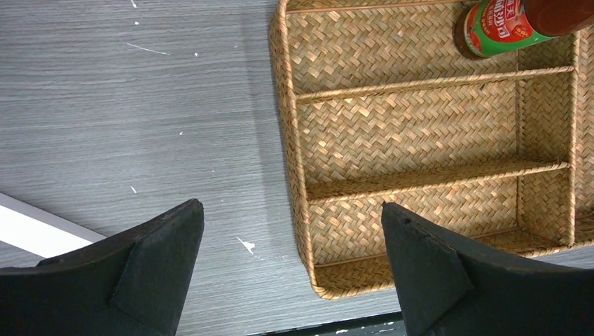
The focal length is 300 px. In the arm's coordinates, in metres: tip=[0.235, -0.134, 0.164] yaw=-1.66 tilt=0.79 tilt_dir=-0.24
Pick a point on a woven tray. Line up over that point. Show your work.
Woven tray: pixel (431, 131)
Where the gripper would land: (271, 173)
Gap right in the image ≈ 0.165 m
Gap up in the image ≈ 0.042 m
Image right, in the arm's axes = (cos(yaw), sin(yaw)) = (cos(-1.66), sin(-1.66)) = (-0.089, -0.996)
Image up, in the arm's axes = (-sin(yaw), cos(yaw)) = (0.996, -0.089)
Move = gap right * image right + gap up * image up = 0.165 * (-0.089, -0.996) + 0.042 * (0.996, -0.089) = (0.027, -0.168) m
Goal = tip + move = (0.235, -0.134) + (0.027, -0.168) = (0.262, -0.302) m
Length of the move = sqrt(0.027^2 + (-0.168)^2) = 0.170 m
Lined up to begin with (within 0.02 m)? 0.170 >= 0.02, so no
